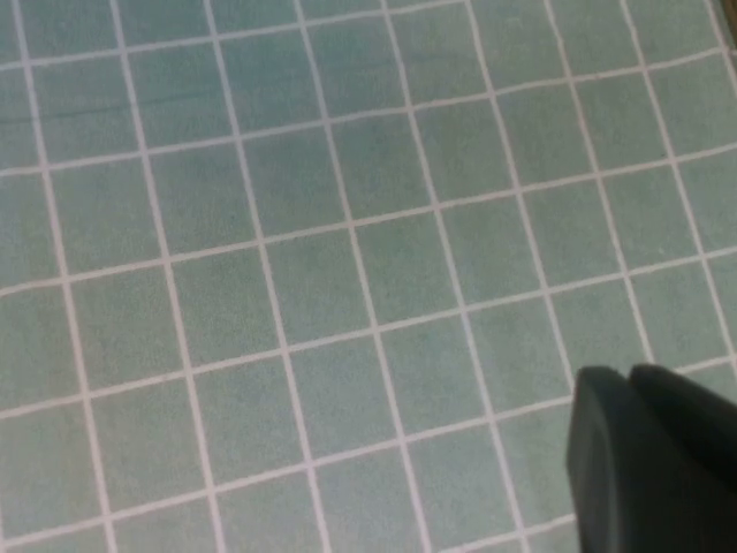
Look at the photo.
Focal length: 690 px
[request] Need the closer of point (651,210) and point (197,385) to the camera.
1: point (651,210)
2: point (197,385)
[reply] 2
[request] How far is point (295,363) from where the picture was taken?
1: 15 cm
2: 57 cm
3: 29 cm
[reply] 3
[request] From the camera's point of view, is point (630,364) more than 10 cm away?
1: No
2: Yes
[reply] 2
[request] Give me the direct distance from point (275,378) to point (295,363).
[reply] 1 cm
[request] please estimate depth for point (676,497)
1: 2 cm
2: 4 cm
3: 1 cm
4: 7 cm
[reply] 4
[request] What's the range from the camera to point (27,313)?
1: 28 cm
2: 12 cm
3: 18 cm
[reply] 1
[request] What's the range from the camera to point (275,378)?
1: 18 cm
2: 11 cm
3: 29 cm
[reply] 3
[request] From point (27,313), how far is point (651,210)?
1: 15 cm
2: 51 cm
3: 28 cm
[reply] 3
